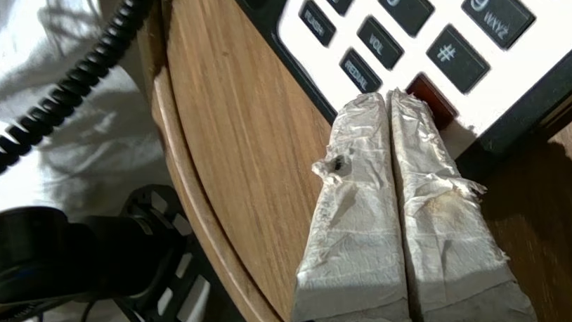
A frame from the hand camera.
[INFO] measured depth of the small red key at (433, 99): 114 mm
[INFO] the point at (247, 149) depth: 241 mm
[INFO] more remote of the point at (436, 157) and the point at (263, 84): The point at (263, 84)
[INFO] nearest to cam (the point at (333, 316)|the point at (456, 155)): The point at (333, 316)
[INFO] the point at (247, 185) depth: 249 mm
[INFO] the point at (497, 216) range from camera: 149 mm
